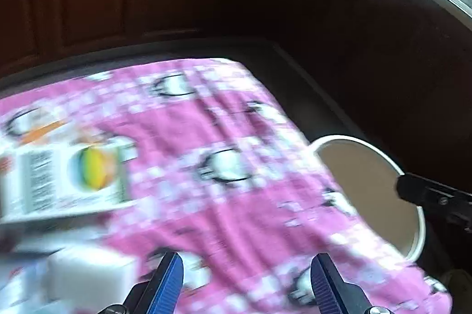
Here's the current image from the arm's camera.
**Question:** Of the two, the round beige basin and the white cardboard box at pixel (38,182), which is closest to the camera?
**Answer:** The white cardboard box

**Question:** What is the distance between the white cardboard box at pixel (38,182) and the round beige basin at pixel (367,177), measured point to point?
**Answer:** 57.2 cm

